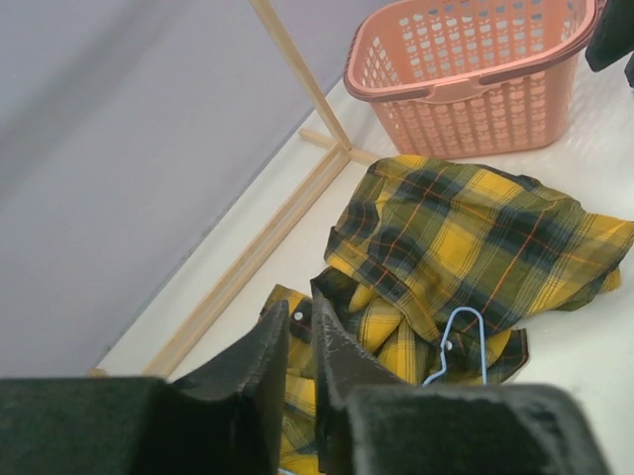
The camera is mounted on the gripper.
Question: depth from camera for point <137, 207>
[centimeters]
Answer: 69.6

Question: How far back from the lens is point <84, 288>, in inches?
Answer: 27.2

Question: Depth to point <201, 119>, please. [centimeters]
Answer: 70.6

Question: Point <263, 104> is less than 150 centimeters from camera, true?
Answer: yes

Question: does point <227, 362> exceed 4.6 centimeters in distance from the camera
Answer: yes

